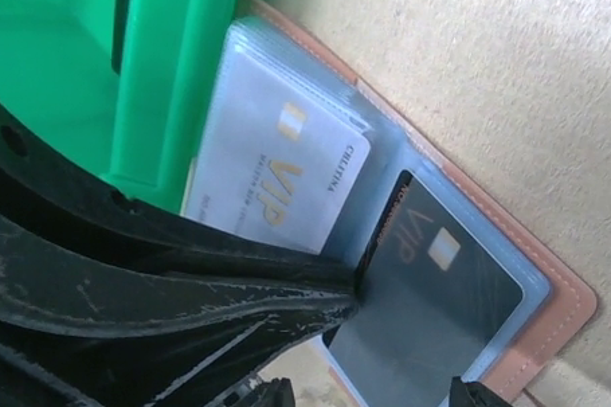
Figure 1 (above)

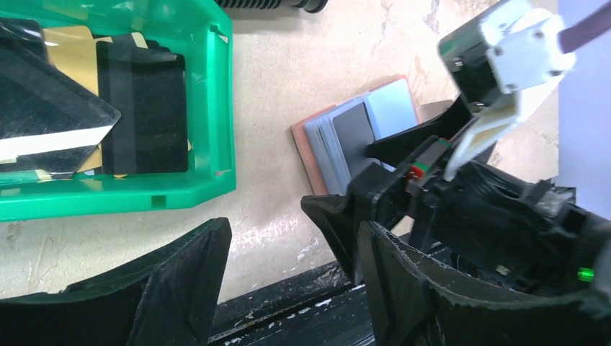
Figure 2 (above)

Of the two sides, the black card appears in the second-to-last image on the right.
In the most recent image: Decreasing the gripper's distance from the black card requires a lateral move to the left.
